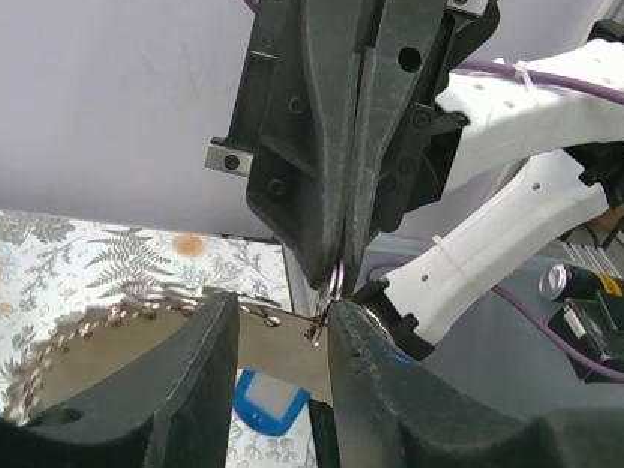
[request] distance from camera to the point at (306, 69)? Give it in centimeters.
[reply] Somewhere near 17.9 cm.
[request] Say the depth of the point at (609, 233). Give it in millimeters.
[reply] I'd estimate 2243 mm.
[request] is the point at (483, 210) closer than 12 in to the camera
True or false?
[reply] False.
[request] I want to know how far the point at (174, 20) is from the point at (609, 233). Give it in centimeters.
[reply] They're about 207.3 cm apart.
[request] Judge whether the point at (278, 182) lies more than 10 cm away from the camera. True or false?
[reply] True.
